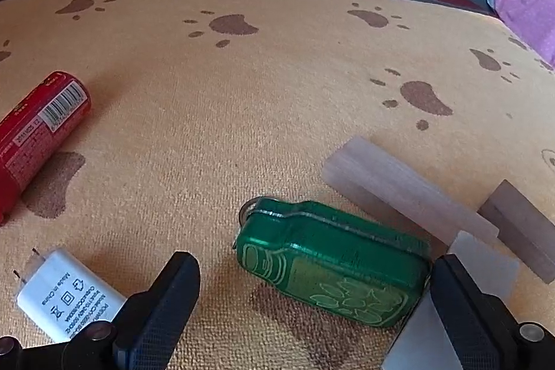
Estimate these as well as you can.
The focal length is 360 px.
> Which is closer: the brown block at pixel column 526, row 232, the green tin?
The green tin.
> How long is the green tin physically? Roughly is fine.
Around 0.07 m.
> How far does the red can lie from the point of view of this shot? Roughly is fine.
Around 0.13 m.
